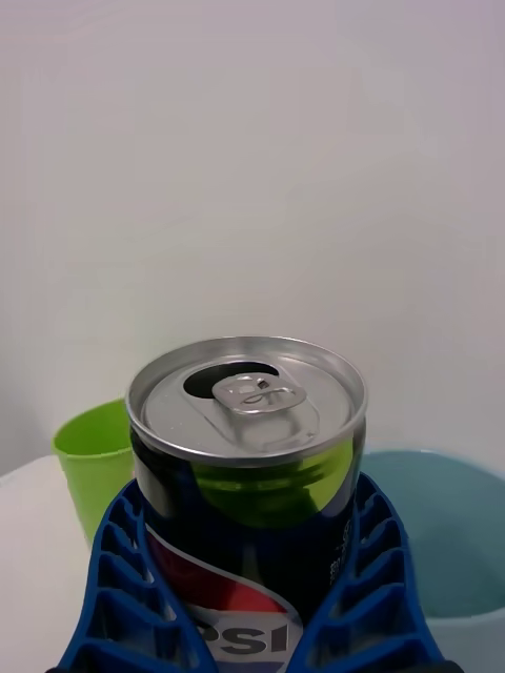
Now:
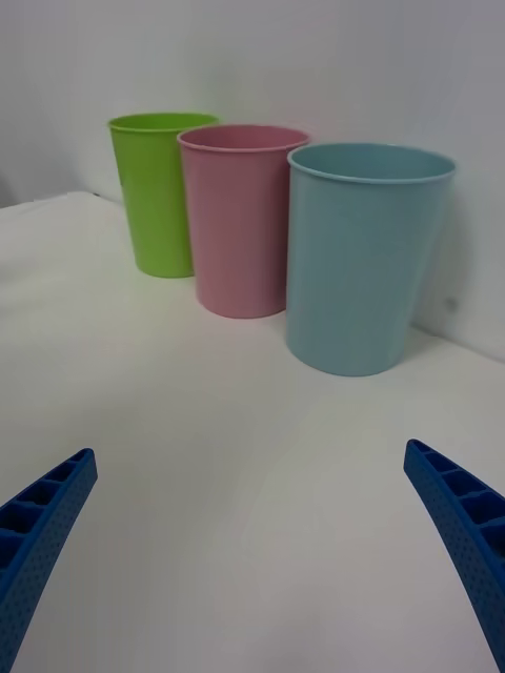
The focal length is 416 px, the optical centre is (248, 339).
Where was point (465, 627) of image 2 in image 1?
out of view
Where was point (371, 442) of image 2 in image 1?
out of view
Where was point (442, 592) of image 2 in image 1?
out of view
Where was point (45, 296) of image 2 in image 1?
out of view
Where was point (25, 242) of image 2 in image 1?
out of view
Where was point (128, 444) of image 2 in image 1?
out of view
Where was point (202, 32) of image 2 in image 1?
[156, 320]
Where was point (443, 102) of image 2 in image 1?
[467, 401]
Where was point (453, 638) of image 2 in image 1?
out of view
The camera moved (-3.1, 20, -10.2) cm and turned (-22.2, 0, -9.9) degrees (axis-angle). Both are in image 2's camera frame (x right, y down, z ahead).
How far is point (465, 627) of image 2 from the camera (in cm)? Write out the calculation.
In image 1: out of view, so can't triangulate
Estimated depth ~ 27.1 cm
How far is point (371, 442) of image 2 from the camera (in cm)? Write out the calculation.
In image 1: out of view, so can't triangulate
Estimated depth ~ 40.0 cm
